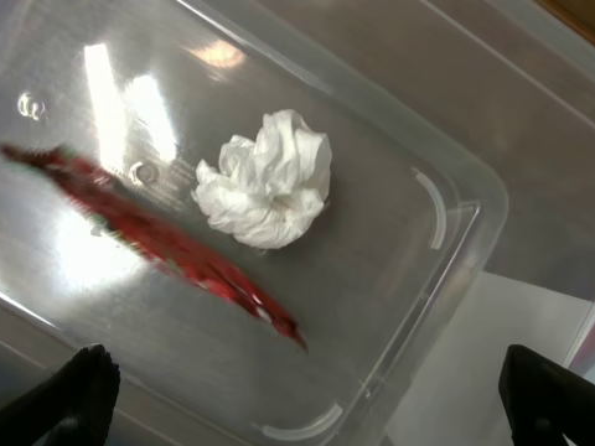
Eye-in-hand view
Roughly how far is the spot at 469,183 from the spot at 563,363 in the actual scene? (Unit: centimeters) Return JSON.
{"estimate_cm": 10.9}
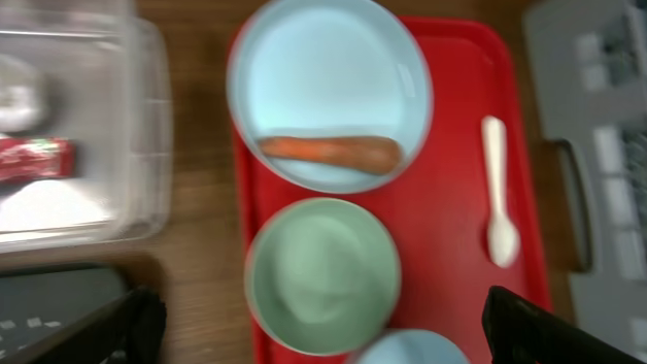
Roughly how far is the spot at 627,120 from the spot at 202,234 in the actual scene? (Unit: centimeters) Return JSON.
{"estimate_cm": 40.3}
